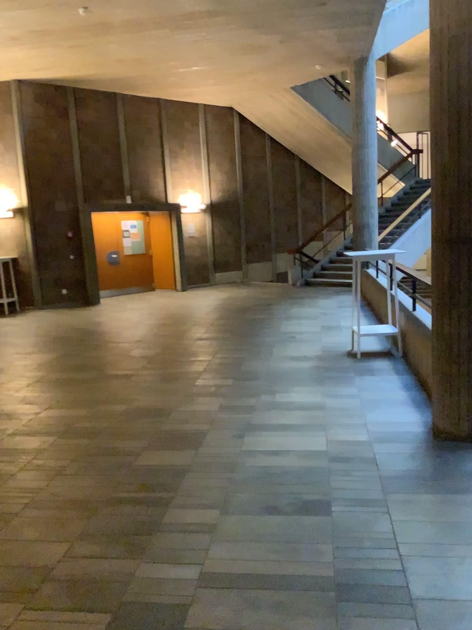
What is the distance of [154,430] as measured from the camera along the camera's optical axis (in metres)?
4.30

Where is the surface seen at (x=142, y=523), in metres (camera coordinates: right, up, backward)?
(-0.50, -1.10, -2.95)

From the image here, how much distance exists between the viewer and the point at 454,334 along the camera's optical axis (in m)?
3.67

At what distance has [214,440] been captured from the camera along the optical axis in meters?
4.04

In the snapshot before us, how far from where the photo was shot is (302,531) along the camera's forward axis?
279cm

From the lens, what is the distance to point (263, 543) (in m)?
2.70

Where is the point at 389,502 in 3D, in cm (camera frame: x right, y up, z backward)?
(84, -102, -302)

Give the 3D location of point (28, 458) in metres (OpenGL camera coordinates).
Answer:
(-1.44, -1.00, -3.86)

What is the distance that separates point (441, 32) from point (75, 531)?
368 cm

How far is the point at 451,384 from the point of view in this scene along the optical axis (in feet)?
12.3

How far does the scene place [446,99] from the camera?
349 cm

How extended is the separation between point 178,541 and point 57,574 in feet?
1.88

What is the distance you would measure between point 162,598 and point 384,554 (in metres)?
1.02

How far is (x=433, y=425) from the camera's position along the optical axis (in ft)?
12.8

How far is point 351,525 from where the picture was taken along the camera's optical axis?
9.22ft

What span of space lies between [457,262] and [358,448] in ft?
4.62

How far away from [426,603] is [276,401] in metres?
2.64

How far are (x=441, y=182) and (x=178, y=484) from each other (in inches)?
101
